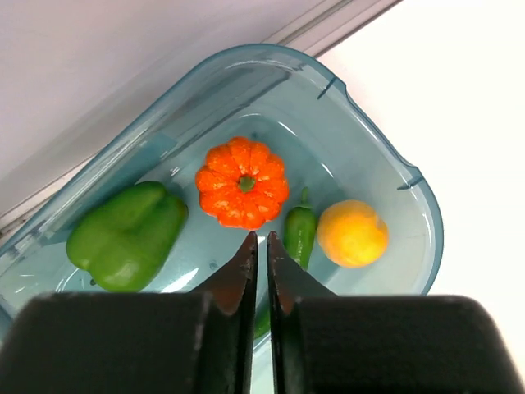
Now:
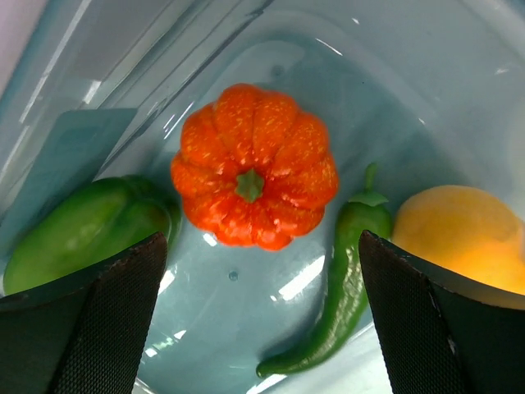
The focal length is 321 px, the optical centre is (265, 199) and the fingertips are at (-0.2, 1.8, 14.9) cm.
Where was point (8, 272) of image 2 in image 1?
[77, 233]
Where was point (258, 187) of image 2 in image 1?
[251, 185]
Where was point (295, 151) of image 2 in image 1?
[271, 168]
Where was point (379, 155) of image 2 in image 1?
[309, 184]
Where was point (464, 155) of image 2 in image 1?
[351, 187]
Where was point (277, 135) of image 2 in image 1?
[262, 159]
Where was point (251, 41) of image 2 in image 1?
[242, 118]
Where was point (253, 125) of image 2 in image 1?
[251, 153]
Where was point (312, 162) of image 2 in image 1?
[278, 175]
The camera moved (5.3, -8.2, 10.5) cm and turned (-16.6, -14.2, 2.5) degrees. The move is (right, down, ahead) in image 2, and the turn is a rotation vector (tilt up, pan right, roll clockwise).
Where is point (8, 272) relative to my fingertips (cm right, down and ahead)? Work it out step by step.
Match in image 1: (77, 233)
Lens distortion: small
With the camera's turn undone = (77, 233) rotated by (16.6, 14.2, -2.5) degrees = (171, 146)
Shift in x = 171 - 8 = 163 px
Pixels from centre = 171 - 265 = -94 px
Depth = (focal length * move right - pixels from centre * move ahead) / shift = (321 * 5.3 - (-94) * 10.5) / 163 = (1701.3 - (-987)) / 163 = 2688.3 / 163 = 16.5 cm
Right of the camera ≈ -13.4 cm
Down from the camera ≈ 3.8 cm
Offset = (right, down, depth) - fingertips = (-13.4, 3.8, 16.5) - (-0.2, 1.8, 14.9) = (-13.2, 2.0, 1.6) cm
Would closing now pinch that exact spot? no
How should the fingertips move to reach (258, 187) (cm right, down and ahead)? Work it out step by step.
Match in image 1: (251, 185)
Lens distortion: small
With the camera's turn undone = (251, 185) rotated by (16.6, 14.2, -2.5) degrees = (331, 85)
Shift in y = 85 - 187 = -102 px
Pixels from centre = 85 - 199 = -114 px
Depth = (focal length * move down - pixels from centre * move ahead) / shift = (321 * (-8.2) - (-114) * 10.5) / (-102) = (-2632.2 - (-1197)) / (-102) = -1435.2 / (-102) = 14.1 cm
Right of the camera = (x - centre x) * depth / focal length = (258 - 265) * 14.1 / 321 = -0.3 cm
Down from the camera = (y - centre y) * depth / focal length = (187 - 199) * 14.1 / 321 = -0.5 cm
Offset = (right, down, depth) - fingertips = (-0.3, -0.5, 14.1) - (-0.2, 1.8, 14.9) = (-0.1, -2.3, -0.8) cm
Would closing now pinch that exact spot? no
